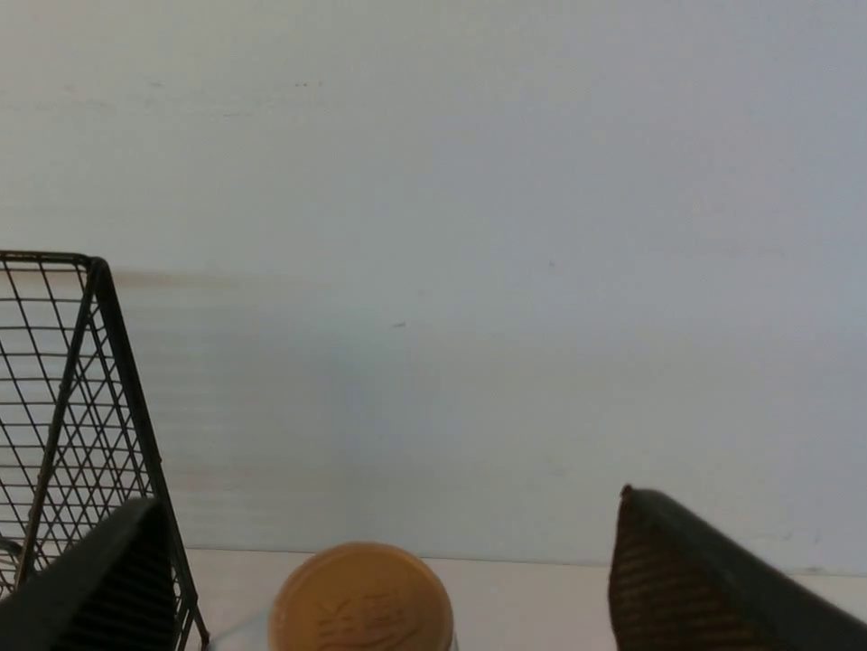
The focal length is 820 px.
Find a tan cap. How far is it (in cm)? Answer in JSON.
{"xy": [364, 599], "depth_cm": 14.5}
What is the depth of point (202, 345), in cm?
38.1
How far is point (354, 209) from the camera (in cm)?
32.7
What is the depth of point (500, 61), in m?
0.284
